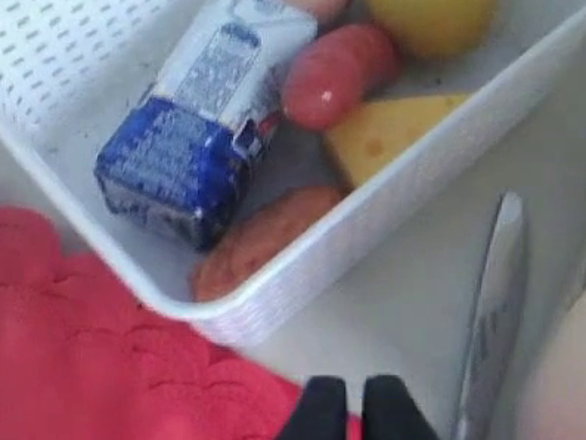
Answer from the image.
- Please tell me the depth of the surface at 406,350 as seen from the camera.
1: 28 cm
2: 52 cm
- 1
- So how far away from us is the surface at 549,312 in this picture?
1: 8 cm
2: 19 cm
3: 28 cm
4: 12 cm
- 3
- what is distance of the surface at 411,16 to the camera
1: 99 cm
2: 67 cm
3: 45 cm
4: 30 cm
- 4
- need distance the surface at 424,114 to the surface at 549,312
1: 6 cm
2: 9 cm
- 2
